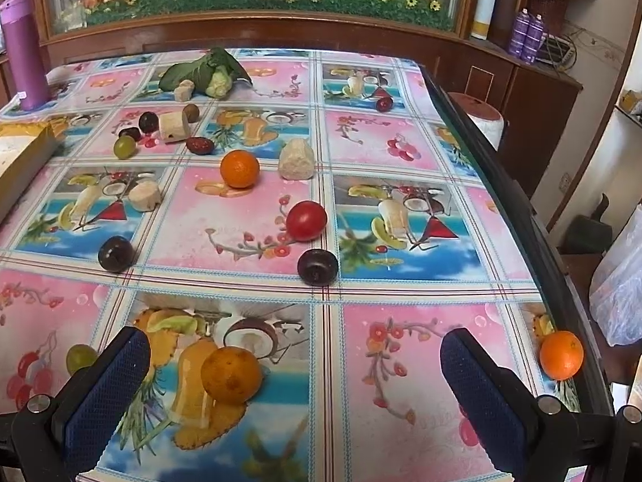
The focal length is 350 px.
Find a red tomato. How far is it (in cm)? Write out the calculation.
Location: (306, 220)
Edges: (297, 240), (315, 201)
Size in the image = sqrt((315 - 297)^2 + (240 - 201)^2) = 43 px
Actual size ≈ 3.2 cm
Distance = focal length * actual size / size in the image = 350 * 3.2 / 43 = 26.0 cm
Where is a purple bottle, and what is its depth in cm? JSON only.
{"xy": [520, 28], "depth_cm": 98.9}
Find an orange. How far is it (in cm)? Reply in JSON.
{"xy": [560, 350], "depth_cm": 17.1}
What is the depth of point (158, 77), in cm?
51.4
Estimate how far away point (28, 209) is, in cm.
27.9
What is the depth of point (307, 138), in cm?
38.4
